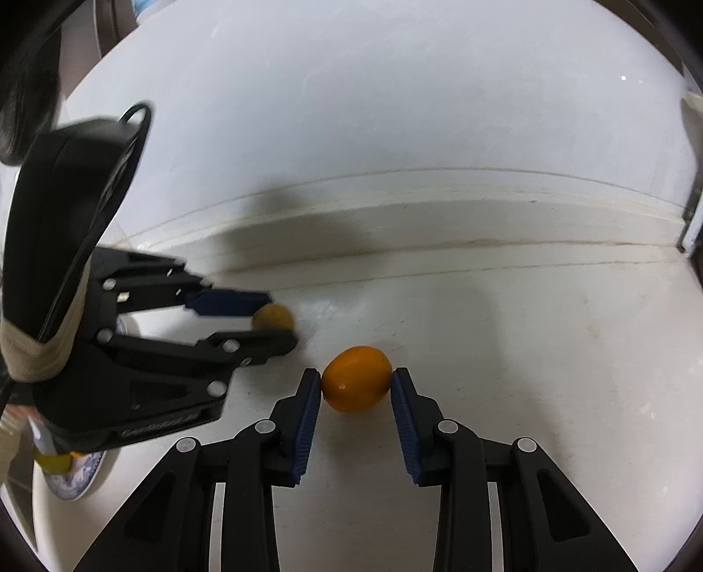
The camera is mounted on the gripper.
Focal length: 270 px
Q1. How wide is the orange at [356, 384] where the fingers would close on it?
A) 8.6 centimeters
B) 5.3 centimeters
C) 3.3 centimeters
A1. C) 3.3 centimeters

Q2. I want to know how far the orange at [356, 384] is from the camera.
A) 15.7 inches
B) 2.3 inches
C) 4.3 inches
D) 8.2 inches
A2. C) 4.3 inches

